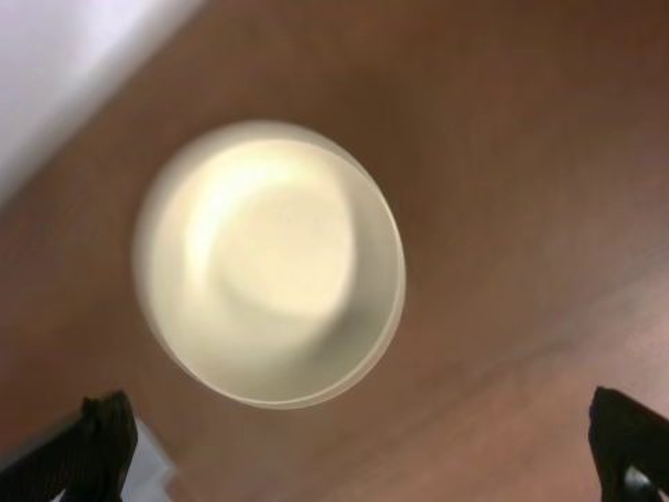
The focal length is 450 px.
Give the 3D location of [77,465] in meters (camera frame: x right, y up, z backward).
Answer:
(-0.044, -0.036, -0.078)

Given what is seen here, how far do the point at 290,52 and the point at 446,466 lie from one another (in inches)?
13.92

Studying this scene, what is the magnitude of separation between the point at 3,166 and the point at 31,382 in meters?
0.206

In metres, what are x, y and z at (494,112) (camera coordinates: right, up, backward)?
(0.119, 0.103, -0.331)

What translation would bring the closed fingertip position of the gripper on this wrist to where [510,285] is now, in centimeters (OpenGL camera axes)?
(12.9, 0.9, -23.9)

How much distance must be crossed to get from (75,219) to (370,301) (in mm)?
282

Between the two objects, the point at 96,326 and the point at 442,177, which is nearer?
the point at 442,177

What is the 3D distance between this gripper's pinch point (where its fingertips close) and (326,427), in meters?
0.302

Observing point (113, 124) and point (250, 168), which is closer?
point (250, 168)

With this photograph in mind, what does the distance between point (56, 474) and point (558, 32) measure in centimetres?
37.3

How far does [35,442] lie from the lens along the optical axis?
7.2cm

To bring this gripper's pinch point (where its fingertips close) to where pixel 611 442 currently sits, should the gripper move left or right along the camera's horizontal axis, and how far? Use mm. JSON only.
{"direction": "right", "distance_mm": 50}

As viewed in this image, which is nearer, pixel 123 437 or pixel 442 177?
pixel 123 437

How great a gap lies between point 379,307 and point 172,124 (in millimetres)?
236

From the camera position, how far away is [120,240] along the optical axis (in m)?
0.412

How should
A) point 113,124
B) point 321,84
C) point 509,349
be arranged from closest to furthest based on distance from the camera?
point 509,349 → point 321,84 → point 113,124

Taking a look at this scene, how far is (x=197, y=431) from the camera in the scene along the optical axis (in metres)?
0.404

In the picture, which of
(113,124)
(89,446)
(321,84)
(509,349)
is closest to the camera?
(89,446)

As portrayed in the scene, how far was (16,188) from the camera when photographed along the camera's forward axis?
43.6cm

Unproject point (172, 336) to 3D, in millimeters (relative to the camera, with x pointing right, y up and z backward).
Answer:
(-135, -72, -384)

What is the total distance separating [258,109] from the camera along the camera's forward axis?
374 mm

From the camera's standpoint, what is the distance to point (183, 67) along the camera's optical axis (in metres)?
0.388

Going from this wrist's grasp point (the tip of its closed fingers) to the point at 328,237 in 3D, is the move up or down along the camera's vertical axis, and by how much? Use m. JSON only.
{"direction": "up", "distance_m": 0.045}

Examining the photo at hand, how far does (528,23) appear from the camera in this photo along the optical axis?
32.1 cm

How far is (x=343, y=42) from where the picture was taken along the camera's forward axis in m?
0.354

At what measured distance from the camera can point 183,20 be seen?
0.386 metres

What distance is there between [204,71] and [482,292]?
29.1 cm
